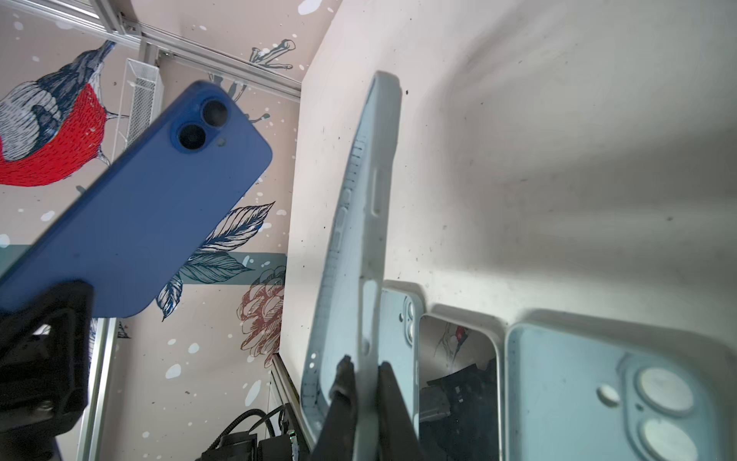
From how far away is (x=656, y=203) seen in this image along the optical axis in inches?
4.16

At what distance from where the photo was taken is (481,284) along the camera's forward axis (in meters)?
0.17

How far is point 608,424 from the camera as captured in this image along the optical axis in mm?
112

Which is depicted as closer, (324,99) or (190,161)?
(190,161)

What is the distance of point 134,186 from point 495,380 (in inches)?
8.93

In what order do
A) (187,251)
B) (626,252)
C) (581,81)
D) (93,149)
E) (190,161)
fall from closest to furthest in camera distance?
(626,252) → (581,81) → (190,161) → (187,251) → (93,149)

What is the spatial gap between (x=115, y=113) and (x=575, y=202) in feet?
2.83

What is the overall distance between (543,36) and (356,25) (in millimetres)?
351

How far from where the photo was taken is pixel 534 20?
157mm

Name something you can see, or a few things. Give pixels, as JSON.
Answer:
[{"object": "light blue phone case", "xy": [359, 223]}]

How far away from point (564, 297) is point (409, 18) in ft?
0.95

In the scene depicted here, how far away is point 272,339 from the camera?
74.6 centimetres

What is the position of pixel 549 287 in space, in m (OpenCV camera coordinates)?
(0.097, 0.031, 0.137)

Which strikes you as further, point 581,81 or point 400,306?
point 400,306

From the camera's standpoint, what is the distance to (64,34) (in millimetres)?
560

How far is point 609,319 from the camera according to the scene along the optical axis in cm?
11.5

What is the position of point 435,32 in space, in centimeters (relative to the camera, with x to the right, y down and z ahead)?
(6.3, -16.8, 23.9)

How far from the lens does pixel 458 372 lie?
174mm
